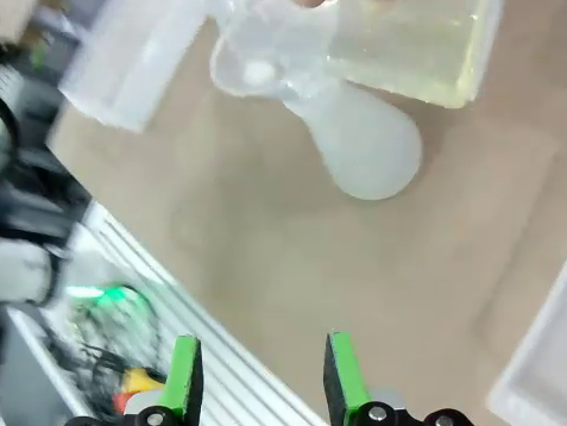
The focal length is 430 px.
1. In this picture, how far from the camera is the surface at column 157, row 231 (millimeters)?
606
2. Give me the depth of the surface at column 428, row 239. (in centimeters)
40.9
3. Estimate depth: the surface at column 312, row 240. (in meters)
0.475
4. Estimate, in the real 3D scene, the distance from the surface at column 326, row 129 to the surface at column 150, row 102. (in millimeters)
415
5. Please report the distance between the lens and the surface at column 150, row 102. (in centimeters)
65.7
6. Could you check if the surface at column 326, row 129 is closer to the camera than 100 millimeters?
no
